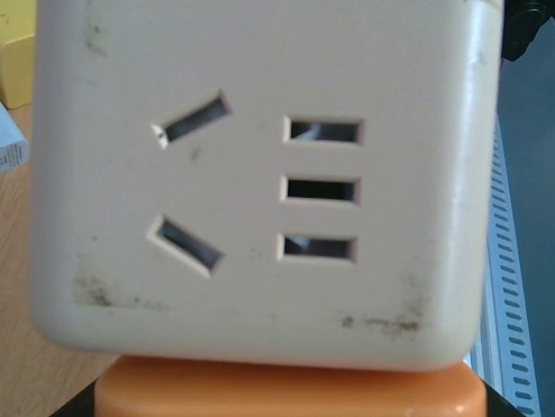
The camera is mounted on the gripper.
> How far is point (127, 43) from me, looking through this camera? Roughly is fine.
5 centimetres
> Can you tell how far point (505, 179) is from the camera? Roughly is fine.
46 centimetres
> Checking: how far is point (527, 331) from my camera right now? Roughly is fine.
38 centimetres
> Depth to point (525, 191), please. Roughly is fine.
47 centimetres
